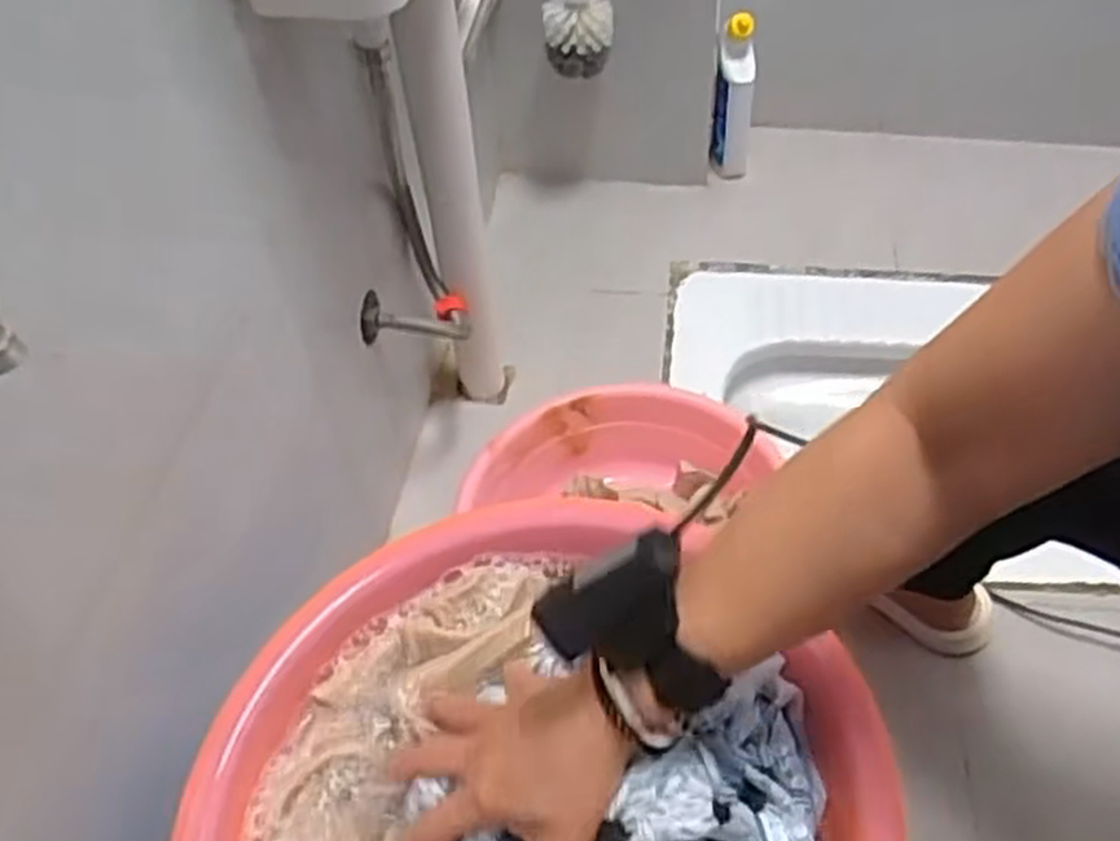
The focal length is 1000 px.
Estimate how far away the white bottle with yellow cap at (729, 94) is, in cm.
130.4
